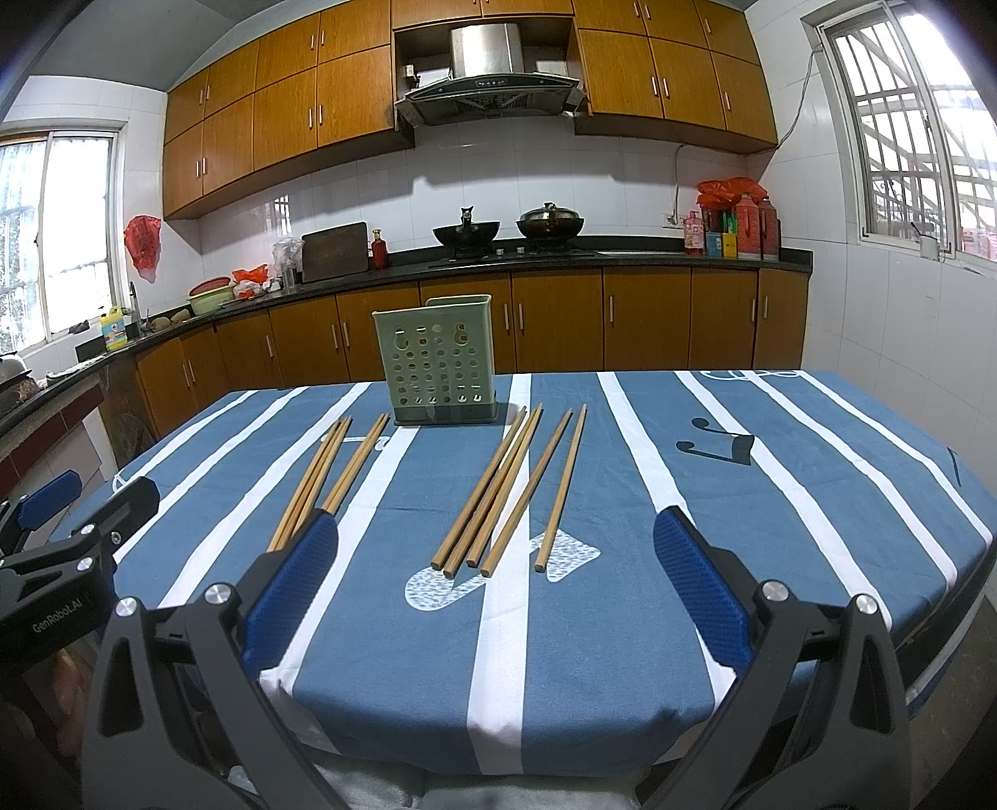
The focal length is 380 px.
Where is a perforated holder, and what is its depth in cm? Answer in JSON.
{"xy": [437, 356], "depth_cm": 42.5}
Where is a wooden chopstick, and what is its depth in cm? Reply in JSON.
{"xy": [576, 440], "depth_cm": 39.3}
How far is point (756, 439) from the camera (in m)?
0.36
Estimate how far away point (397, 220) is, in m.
1.89
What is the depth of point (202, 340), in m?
1.45
